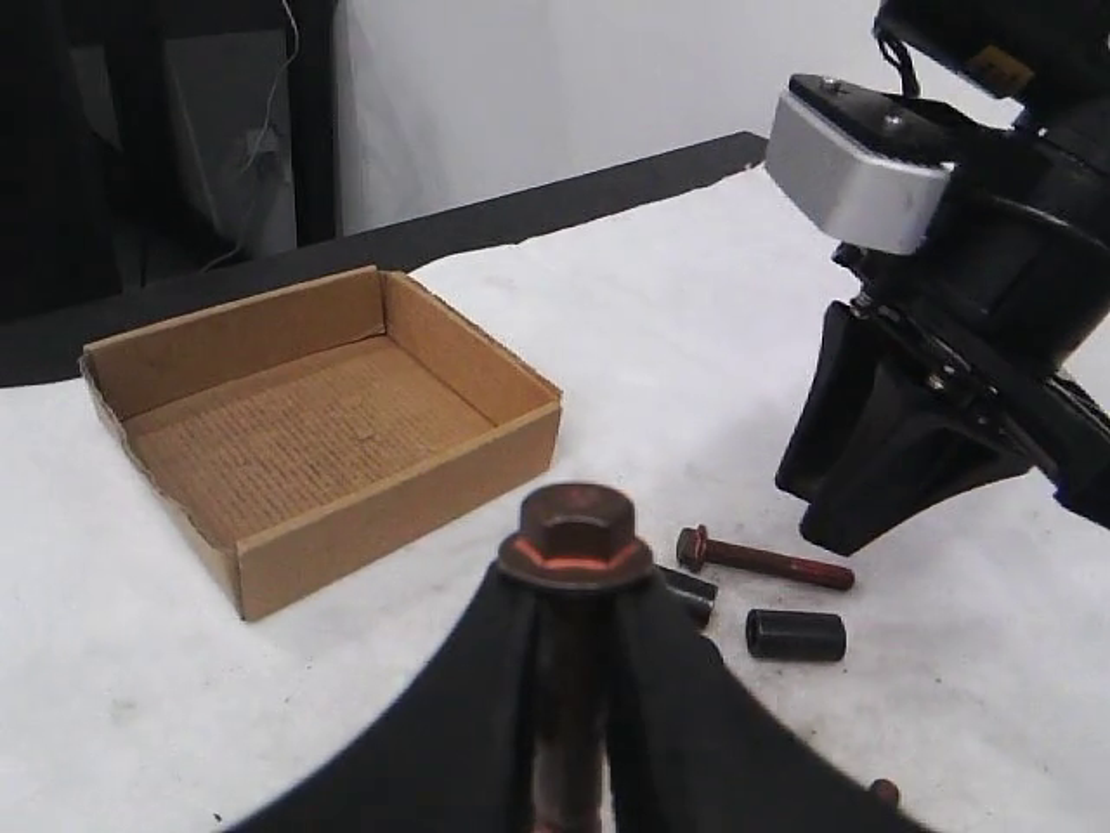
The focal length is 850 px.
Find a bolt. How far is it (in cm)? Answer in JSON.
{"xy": [696, 550], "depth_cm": 35.8}
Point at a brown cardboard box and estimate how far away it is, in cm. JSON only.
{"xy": [318, 420], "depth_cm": 41.9}
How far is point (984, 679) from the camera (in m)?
0.33
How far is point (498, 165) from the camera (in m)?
1.17
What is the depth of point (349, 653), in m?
0.31
